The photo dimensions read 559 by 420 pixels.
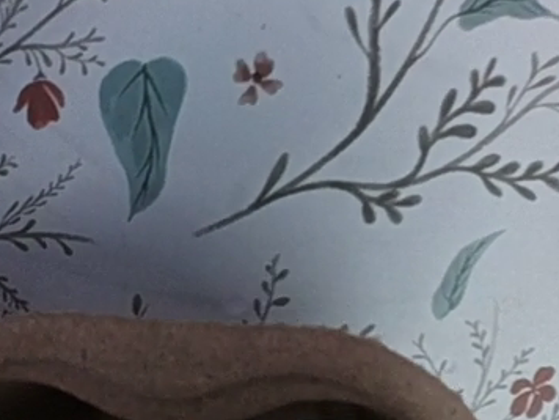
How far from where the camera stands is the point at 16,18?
11.0cm

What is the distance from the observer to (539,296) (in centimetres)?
11.8

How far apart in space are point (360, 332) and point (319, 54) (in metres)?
0.062

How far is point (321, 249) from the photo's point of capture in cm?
11.5

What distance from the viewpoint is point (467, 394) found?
0.119 m

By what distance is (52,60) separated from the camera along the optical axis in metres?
0.111

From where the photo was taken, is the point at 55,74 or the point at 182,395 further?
the point at 55,74

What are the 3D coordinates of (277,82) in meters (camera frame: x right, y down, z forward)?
(-0.001, -0.027, 0.113)

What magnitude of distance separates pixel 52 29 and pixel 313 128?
0.210ft

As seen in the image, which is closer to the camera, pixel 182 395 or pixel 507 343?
pixel 182 395

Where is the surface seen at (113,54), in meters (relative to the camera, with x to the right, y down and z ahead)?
(-0.037, -0.034, 0.111)

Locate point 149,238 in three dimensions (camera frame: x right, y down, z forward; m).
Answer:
(-0.028, 0.006, 0.114)

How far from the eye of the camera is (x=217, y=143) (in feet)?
0.372

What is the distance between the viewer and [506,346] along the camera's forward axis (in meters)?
0.119

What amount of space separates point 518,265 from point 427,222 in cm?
2.6

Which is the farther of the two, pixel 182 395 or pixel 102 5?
pixel 102 5

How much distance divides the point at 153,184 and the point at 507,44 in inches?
3.45

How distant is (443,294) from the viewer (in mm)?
117

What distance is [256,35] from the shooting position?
0.112 meters

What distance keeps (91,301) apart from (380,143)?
7.3 centimetres

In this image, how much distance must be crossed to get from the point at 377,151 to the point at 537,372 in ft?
0.227
